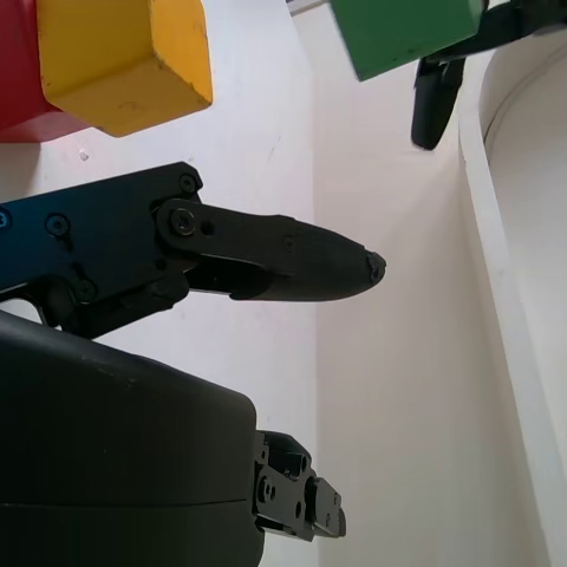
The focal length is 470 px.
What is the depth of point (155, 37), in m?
0.148
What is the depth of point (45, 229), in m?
0.081
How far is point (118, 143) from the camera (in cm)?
28.8
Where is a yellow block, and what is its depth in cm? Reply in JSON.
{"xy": [125, 64], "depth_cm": 15.2}
